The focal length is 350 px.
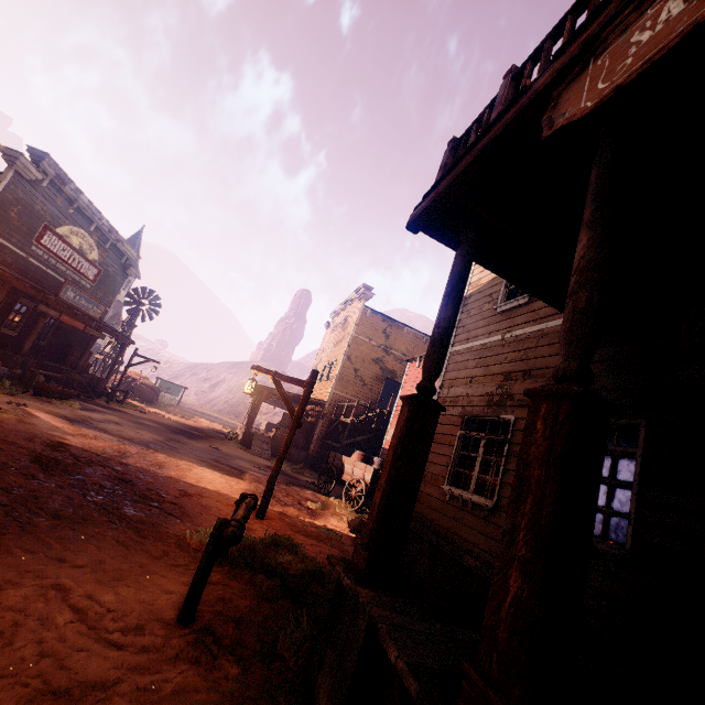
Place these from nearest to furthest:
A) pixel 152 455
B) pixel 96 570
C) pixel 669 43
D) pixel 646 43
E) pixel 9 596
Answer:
pixel 669 43 < pixel 646 43 < pixel 9 596 < pixel 96 570 < pixel 152 455

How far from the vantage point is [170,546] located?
185 inches

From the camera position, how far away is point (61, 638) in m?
2.61

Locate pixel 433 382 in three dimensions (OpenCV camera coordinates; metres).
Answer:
(0.81, 0.30, 3.54)

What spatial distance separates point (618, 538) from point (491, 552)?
5.94ft

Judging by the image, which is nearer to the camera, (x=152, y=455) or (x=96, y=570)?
(x=96, y=570)

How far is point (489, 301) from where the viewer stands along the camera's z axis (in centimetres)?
804

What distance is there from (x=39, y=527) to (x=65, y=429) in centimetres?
668

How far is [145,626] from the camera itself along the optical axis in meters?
3.05

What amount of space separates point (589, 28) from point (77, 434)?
1195 cm

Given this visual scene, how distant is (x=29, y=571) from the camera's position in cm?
322

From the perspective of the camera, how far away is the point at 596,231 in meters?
2.20

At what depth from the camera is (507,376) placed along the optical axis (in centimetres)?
654

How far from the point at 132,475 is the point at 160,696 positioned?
5905mm

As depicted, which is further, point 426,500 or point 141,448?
point 141,448

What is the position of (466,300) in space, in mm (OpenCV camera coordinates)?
(2931, -1345, 9062)

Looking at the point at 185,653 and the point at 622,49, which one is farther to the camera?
the point at 185,653

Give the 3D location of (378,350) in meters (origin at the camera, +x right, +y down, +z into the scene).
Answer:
(1.75, -0.11, 23.84)

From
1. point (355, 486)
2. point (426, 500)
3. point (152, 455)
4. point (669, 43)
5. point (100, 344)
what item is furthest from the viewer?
point (100, 344)

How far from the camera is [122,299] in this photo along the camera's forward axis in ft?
147

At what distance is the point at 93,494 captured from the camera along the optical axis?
5.59 m

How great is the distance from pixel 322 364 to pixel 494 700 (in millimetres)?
27305

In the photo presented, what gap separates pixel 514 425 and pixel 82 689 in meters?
5.80
